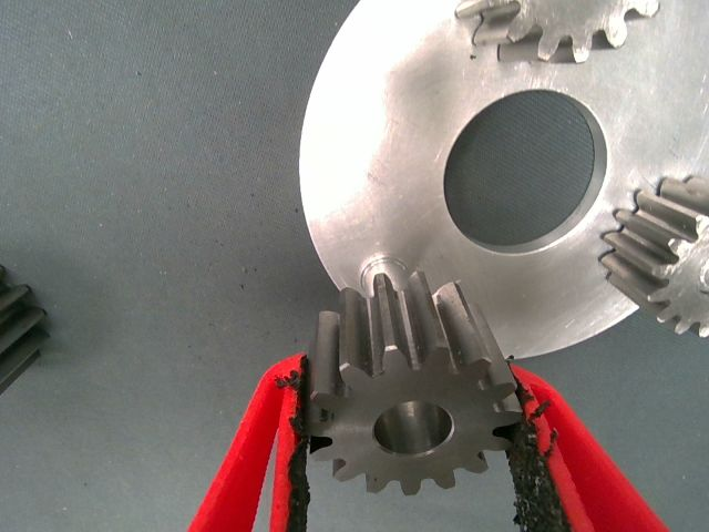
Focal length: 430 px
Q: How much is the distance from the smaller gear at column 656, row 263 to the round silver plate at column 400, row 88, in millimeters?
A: Roughly 90 millimeters.
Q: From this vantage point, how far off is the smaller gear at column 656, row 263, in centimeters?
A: Looks like 12.5 centimeters.
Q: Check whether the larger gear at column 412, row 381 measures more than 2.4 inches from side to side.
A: no
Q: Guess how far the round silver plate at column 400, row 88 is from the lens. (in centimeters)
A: Close to 12.1 centimeters.
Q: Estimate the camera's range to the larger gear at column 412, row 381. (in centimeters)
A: 7.7 centimeters, roughly.
